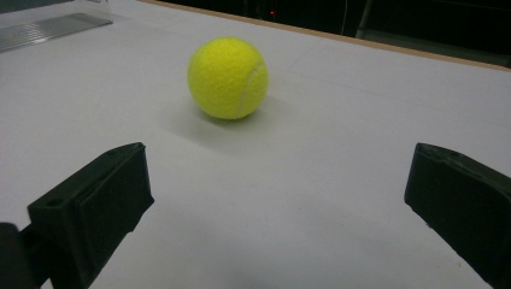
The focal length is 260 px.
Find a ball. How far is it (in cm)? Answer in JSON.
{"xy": [227, 78], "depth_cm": 18.9}
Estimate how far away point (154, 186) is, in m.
0.172
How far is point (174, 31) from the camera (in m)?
0.410
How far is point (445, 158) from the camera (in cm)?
7.7
